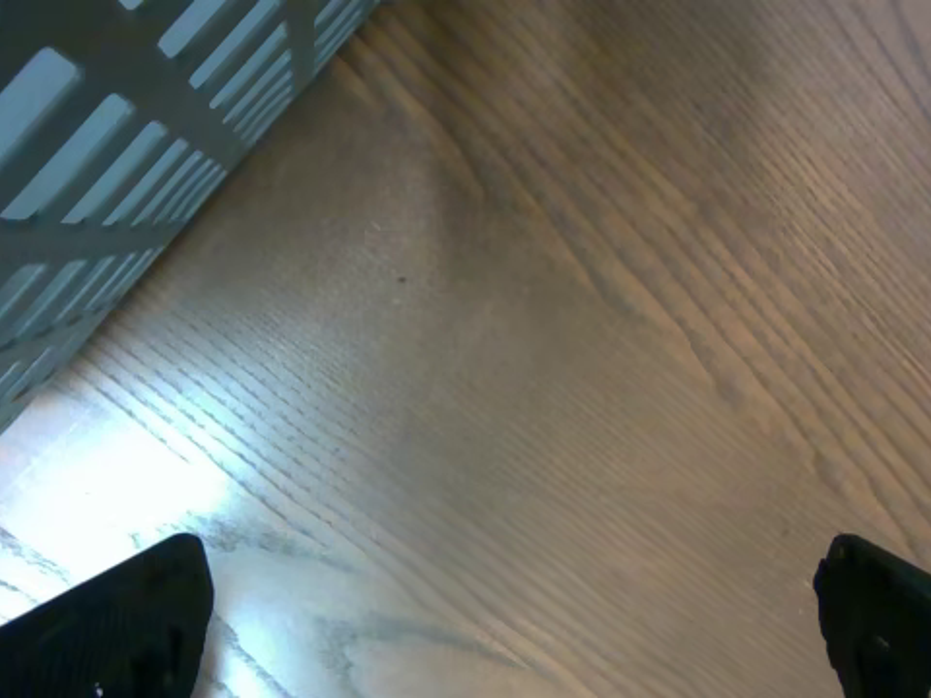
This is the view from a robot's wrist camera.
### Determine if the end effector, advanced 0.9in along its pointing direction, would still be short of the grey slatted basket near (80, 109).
Yes.

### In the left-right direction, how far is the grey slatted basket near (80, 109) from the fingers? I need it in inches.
The side-to-side move that centers the gripper on the grey slatted basket near (80, 109) is 3.0in to the left.

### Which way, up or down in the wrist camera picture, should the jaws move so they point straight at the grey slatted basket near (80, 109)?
To face the grey slatted basket near (80, 109) head-on, the arm should shift in its camera frame up.

